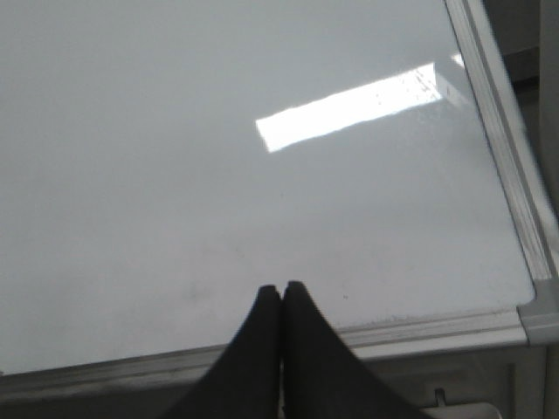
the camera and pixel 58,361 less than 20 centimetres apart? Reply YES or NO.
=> NO
